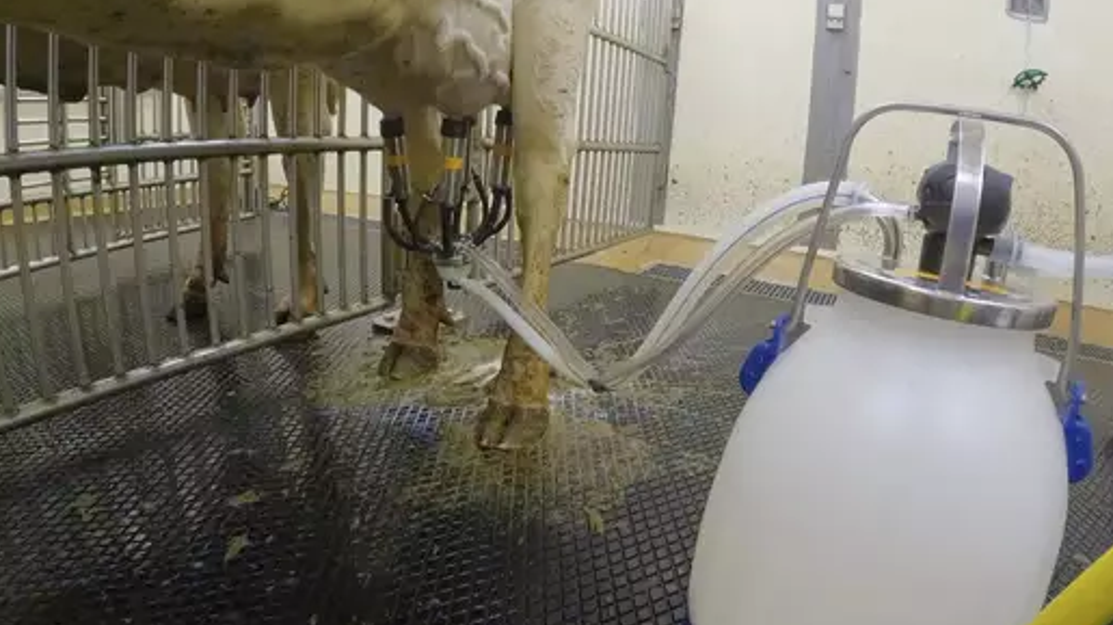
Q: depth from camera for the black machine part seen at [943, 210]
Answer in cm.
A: About 96 centimetres.
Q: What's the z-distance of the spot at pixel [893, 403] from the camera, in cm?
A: About 93 centimetres.
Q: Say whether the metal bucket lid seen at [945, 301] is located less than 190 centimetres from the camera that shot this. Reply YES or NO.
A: YES.
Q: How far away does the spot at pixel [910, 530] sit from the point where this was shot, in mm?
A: About 913 millimetres.
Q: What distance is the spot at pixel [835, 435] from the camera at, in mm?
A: About 944 millimetres.
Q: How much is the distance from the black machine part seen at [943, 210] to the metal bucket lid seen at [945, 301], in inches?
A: About 4 inches.
